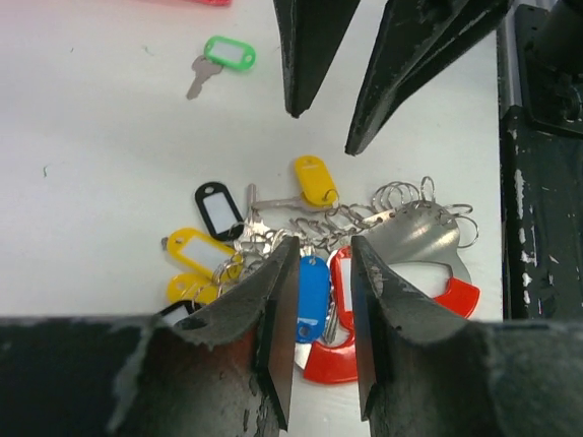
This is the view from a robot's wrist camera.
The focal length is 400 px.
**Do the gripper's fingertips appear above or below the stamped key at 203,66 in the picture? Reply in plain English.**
The gripper's fingertips appear below the stamped key at 203,66 in the picture.

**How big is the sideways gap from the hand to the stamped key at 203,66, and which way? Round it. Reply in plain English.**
Measured sideways from the fingers, the position of the stamped key at 203,66 is 10 centimetres left.

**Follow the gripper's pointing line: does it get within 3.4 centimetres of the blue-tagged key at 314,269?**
No.

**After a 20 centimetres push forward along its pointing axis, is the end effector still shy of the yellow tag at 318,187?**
No.

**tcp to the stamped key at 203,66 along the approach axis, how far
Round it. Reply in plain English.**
The along-axis distance from the fingertips to the stamped key at 203,66 works out to 21 centimetres.

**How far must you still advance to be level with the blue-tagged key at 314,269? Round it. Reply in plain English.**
The approach-axis offset between the TCP and the blue-tagged key at 314,269 is 3 centimetres.

